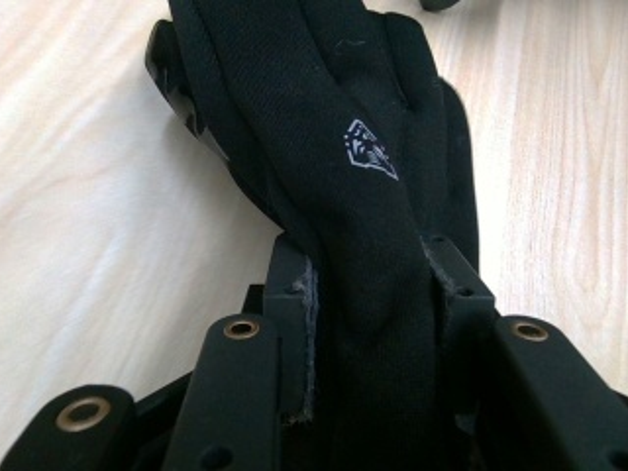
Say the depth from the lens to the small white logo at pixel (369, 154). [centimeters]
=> 9 cm.
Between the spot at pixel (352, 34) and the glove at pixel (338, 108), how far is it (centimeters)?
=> 3 cm.
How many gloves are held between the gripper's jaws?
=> There is one glove between the jaws.
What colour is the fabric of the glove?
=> The glove's fabric is black.
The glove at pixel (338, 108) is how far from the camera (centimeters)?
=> 9 cm.
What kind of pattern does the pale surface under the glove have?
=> Wood grain
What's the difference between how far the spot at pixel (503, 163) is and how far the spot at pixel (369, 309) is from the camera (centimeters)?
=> 9 cm.
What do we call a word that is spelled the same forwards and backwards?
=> It is called a palindrome.
